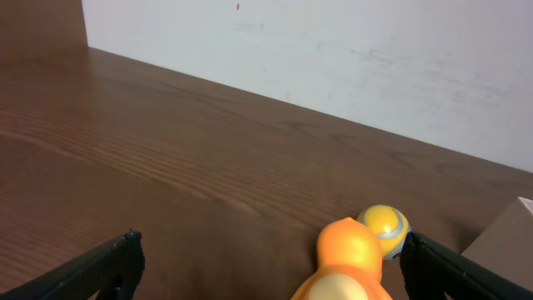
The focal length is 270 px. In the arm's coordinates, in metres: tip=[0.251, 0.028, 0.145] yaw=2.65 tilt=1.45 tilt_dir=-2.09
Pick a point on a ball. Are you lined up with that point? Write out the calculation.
Ball: at (384, 219)
Going straight down, the gripper lands: below the picture
Gap right in the picture ≈ 0.147 m
Gap up in the picture ≈ 0.136 m
Picture right, in the arm's axes = (cos(yaw), sin(yaw)) = (cos(2.65), sin(2.65)) = (-0.882, 0.472)
Picture up, in the arm's axes = (-sin(yaw), cos(yaw)) = (-0.472, -0.882)
Move = gap right × picture right + gap up × picture up = 0.147 × (-0.882, 0.472) + 0.136 × (-0.472, -0.882) = (-0.194, -0.051) m
Target = tip + move = (0.251, 0.028) + (-0.194, -0.051) = (0.057, -0.023) m
Distance to move = √((-0.194)² + (-0.051)²) = 0.201 m
Lined up (within 0.02 m)? 0.201 ≥ 0.02, so no
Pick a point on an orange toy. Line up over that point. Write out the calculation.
Orange toy: at (345, 279)
Going straight down, the gripper lands: below the picture
Gap right in the picture ≈ 0.081 m
Gap up in the picture ≈ 0.055 m
Picture right, in the arm's axes = (cos(yaw), sin(yaw)) = (cos(2.65), sin(2.65)) = (-0.882, 0.472)
Picture up, in the arm's axes = (-sin(yaw), cos(yaw)) = (-0.472, -0.882)
Move = gap right × picture right + gap up × picture up = 0.081 × (-0.882, 0.472) + 0.055 × (-0.472, -0.882) = (-0.097, -0.010) m
Target = tip + move = (0.251, 0.028) + (-0.097, -0.010) = (0.154, 0.018) m
Distance to move = √((-0.097)² + (-0.010)²) = 0.098 m
Lined up before the move (within 0.02 m)? 0.098 ≥ 0.02, so no
